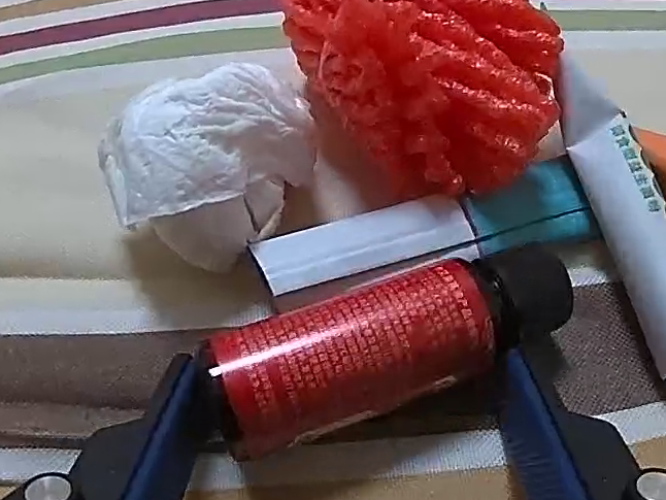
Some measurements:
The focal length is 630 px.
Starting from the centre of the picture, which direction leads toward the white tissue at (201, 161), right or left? left
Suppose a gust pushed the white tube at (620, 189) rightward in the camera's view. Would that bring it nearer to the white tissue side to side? no
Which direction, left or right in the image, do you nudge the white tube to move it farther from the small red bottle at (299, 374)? right
